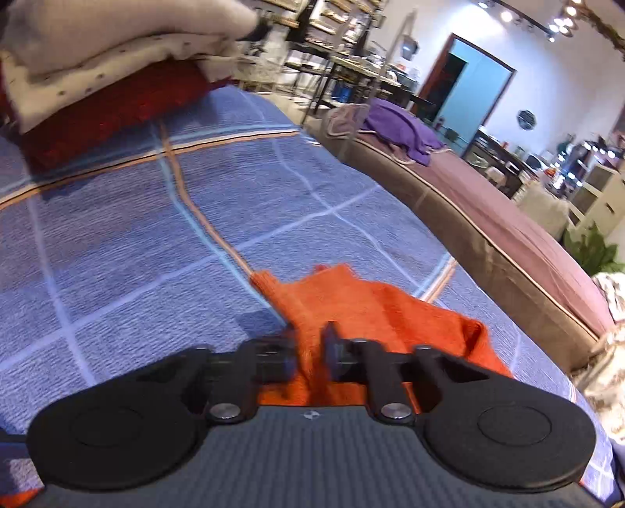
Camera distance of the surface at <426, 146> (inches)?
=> approximately 33.4in
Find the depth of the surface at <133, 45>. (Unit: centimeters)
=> approximately 15.6cm
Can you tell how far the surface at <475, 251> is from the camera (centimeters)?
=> approximately 66.6cm
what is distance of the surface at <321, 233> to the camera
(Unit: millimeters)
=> approximately 317mm
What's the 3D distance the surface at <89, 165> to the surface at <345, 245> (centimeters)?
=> approximately 28.4cm
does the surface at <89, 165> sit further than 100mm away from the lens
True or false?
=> true
